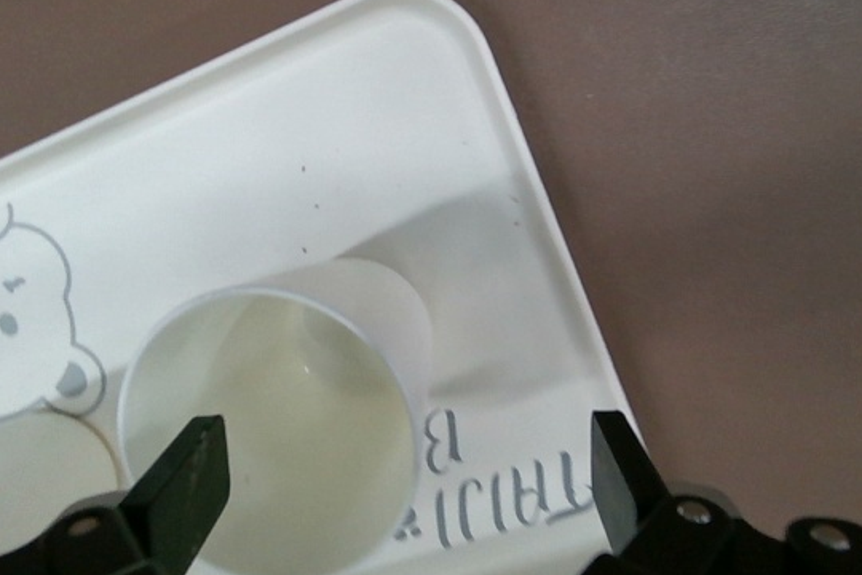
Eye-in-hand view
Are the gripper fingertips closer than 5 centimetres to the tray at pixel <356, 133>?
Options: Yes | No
No
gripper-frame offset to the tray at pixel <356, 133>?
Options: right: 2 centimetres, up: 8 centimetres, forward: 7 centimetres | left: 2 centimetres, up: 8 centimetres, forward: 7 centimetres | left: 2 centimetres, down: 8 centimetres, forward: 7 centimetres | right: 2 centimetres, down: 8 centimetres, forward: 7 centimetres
left: 2 centimetres, up: 8 centimetres, forward: 7 centimetres
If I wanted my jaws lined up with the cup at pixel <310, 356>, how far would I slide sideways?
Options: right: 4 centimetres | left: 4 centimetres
left: 4 centimetres
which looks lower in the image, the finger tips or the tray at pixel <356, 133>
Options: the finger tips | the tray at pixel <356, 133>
the finger tips
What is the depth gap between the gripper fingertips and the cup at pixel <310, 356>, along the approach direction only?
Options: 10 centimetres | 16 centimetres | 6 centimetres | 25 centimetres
6 centimetres
